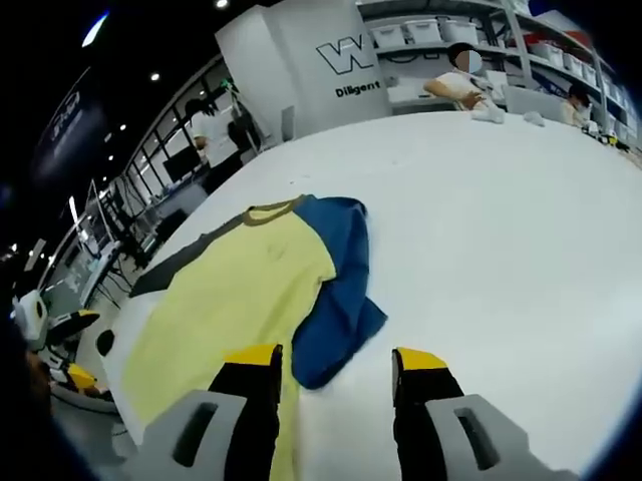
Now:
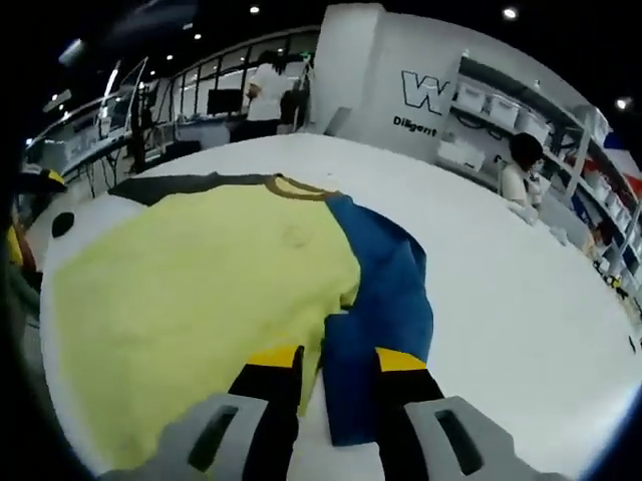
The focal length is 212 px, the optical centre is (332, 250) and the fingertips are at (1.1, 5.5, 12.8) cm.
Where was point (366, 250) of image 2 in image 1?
[332, 232]
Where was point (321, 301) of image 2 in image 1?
[305, 290]
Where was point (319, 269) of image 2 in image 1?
[299, 267]
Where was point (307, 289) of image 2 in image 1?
[294, 286]
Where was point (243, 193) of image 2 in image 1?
[230, 239]
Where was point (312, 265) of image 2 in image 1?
[294, 267]
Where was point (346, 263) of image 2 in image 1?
[317, 250]
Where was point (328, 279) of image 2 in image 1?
[307, 269]
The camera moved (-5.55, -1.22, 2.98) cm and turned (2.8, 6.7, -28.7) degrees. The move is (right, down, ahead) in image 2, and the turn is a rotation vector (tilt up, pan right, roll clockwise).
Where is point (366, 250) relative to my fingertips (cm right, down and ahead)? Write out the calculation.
Match in image 1: (332, 232)
Lens distortion: small
Without the rotation = (332, 232) rotated by (-2.8, -6.7, 28.7) degrees = (314, 238)
Disparity in x = 314 - 366 = -52 px
Pixels from centre = 314 - 332 = -18 px
Depth = (focal length * move right - pixels from centre * move ahead) / disparity = (212 * (-5.55) - (-18) * 2.98) / (-52) = (-1176.6 - (-53.64)) / (-52) = -1122.96 / (-52) = 21.6 cm
Right of the camera = (x - centre x) * depth / focal length = (366 - 332) * 21.6 / 212 = 3.5 cm
Down from the camera = (y - centre y) * depth / focal length = (250 - 250) * 21.6 / 212 = 0.0 cm
From the fingertips = (right, down, depth) - fingertips = (3.5, 0.0, 21.6) - (1.1, 5.5, 12.8) = (2.4, -5.5, 8.8) cm
Is that point where the fingertips would close? no
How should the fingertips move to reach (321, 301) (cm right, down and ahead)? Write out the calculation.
Match in image 1: (305, 290)
Lens distortion: small
Without the rotation = (305, 290) rotated by (-2.8, -6.7, 28.7) degrees = (261, 277)
Disparity in x = 261 - 321 = -60 px
Pixels from centre = 261 - 332 = -71 px
Depth = (focal length * move right - pixels from centre * move ahead) / disparity = (212 * (-5.55) - (-71) * 2.98) / (-60) = (-1176.6 - (-211.58)) / (-60) = -965.02 / (-60) = 16.1 cm
Right of the camera = (x - centre x) * depth / focal length = (321 - 332) * 16.1 / 212 = -0.8 cm
Down from the camera = (y - centre y) * depth / focal length = (301 - 250) * 16.1 / 212 = 3.9 cm
From the fingertips = (right, down, depth) - fingertips = (-0.8, 3.9, 16.1) - (1.1, 5.5, 12.8) = (-1.9, -1.6, 3.3) cm
Is that point where the fingertips would close? no
